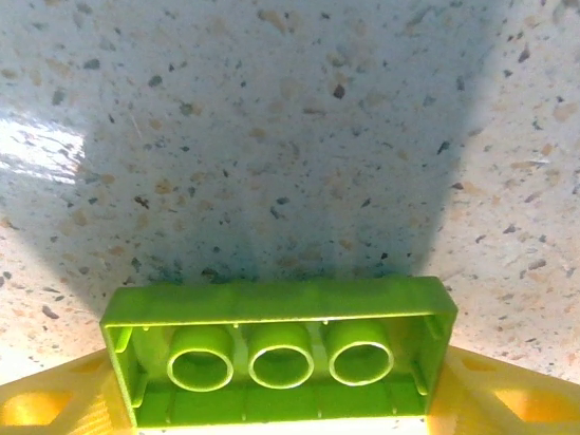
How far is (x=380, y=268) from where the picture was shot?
0.287 ft

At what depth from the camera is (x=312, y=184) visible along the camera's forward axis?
77 millimetres

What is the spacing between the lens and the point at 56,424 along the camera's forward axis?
6.2 centimetres

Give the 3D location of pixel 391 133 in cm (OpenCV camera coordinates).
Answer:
(1.8, -1.5, 7.3)

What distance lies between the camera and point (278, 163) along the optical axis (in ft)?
0.243

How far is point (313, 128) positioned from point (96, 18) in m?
0.038

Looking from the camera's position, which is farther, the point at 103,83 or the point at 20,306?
the point at 20,306

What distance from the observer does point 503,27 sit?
6.6 cm

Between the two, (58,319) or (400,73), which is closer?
(400,73)

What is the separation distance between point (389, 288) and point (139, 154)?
0.051 meters

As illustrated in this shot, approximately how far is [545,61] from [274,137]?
4.7 cm

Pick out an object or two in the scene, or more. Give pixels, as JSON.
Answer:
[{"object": "lime green brick", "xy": [280, 354]}]

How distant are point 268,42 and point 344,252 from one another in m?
0.043

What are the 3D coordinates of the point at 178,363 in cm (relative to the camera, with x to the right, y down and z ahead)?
(-2.2, 2.9, 8.1)

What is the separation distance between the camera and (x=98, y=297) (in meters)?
0.086

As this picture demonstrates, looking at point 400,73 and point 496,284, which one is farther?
point 496,284

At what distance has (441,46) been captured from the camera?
66 mm

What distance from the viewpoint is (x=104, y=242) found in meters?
0.080
